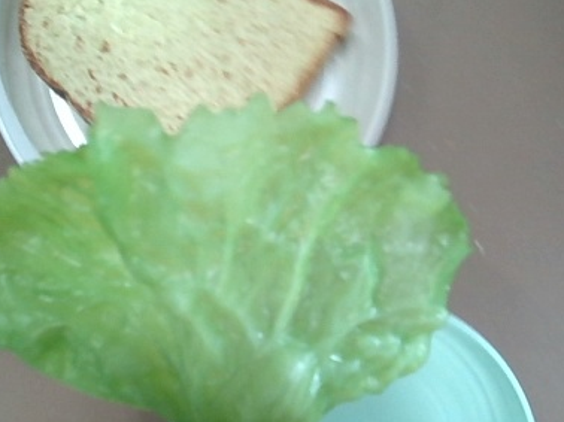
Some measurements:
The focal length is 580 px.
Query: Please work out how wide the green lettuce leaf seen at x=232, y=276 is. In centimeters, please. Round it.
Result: 9 centimeters wide.
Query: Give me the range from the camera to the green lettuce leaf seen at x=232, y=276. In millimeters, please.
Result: Somewhere near 121 millimeters.
